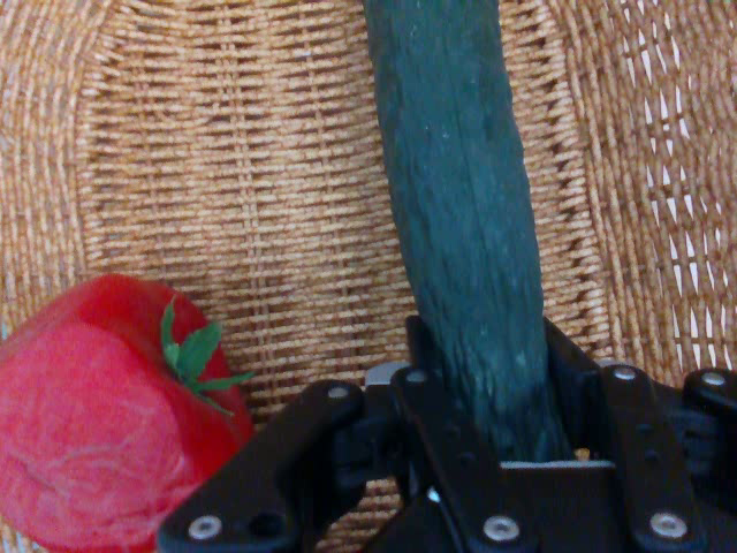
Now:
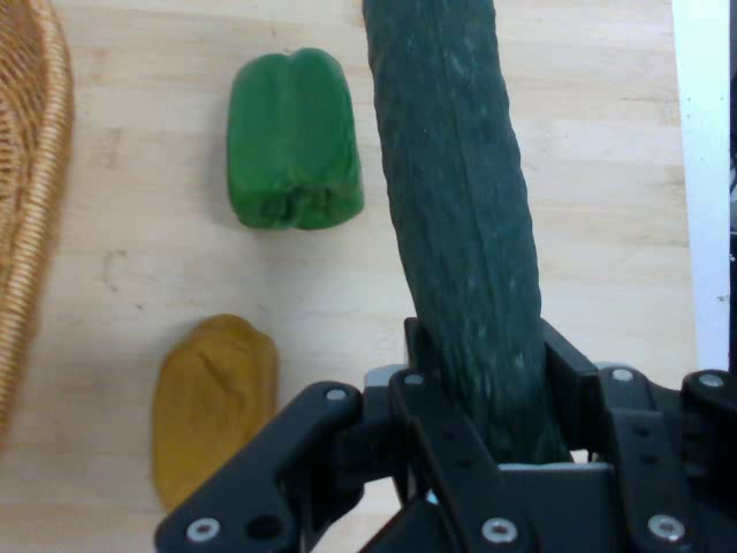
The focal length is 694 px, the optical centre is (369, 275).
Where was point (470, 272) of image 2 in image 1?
moved
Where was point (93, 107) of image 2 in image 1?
out of view
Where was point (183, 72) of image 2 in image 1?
out of view
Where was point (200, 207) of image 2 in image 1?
out of view
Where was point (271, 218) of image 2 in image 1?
out of view
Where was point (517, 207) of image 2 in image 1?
moved
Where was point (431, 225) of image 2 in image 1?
moved
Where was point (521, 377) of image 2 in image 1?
moved
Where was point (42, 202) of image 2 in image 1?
out of view
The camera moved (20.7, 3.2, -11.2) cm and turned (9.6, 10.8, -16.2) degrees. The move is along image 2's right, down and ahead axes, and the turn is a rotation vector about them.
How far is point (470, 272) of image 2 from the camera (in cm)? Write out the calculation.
In image 1: it moved, so can't triangulate
Estimated depth ≈ 16.3 cm
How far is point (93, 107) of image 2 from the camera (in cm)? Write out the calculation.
In image 1: out of view, so can't triangulate
Estimated depth ≈ 37.3 cm
